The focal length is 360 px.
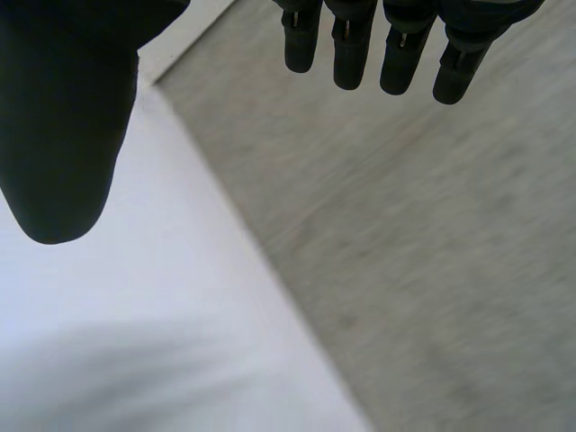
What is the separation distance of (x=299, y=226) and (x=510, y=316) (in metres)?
0.378

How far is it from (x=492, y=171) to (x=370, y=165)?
202 millimetres

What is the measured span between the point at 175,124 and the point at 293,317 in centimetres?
52.7

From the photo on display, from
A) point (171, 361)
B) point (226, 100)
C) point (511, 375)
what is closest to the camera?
point (171, 361)

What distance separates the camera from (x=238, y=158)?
2.604 ft

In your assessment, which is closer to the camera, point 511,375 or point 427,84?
point 511,375

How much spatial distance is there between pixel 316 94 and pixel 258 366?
55.0 cm

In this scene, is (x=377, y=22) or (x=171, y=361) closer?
(x=171, y=361)

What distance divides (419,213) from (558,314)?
24.1cm

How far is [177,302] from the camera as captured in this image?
14.86 inches

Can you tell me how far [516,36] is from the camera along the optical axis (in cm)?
60.8

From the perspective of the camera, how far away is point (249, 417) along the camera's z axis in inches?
13.65

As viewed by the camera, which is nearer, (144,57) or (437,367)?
(437,367)

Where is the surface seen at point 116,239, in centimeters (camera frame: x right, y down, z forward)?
(-17.4, 2.8, 36.5)

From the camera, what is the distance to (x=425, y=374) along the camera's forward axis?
0.557 metres

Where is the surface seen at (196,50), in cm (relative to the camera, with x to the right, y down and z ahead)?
(-23.2, -42.6, 92.6)

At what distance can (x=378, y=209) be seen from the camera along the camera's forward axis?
25.30 inches

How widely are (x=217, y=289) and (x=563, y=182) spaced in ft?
1.769

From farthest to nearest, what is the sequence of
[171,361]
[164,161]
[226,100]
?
[226,100] > [164,161] > [171,361]

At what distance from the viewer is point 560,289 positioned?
51.0 cm

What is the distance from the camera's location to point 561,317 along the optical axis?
1.648 ft

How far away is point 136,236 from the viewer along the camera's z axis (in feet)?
1.307

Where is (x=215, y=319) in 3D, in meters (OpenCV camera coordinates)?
(-0.081, 0.124, 0.414)
